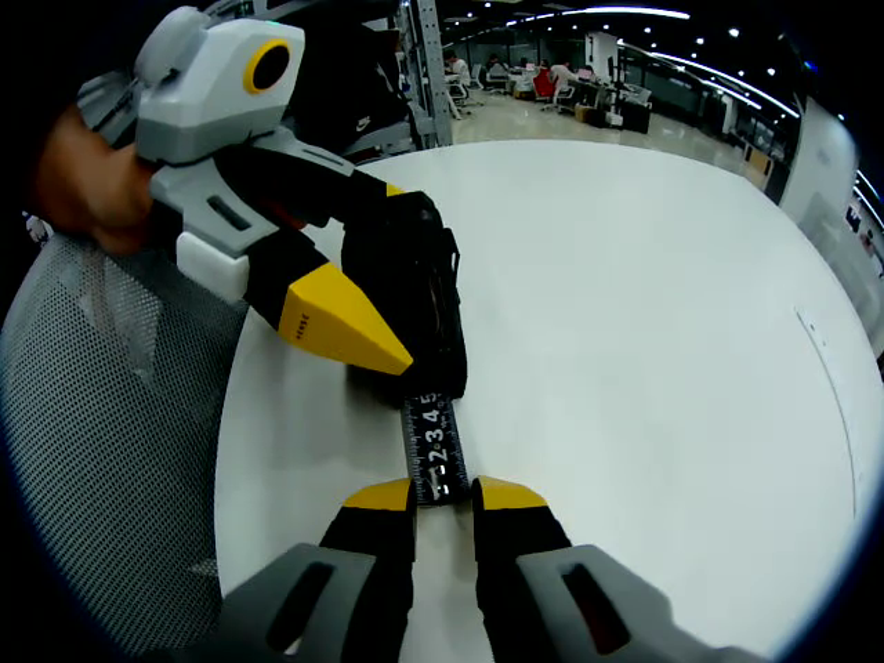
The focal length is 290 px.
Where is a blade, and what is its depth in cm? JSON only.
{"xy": [433, 435], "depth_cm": 12.7}
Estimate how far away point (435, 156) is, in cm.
37.2
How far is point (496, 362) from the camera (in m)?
0.163
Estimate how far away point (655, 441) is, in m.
0.121
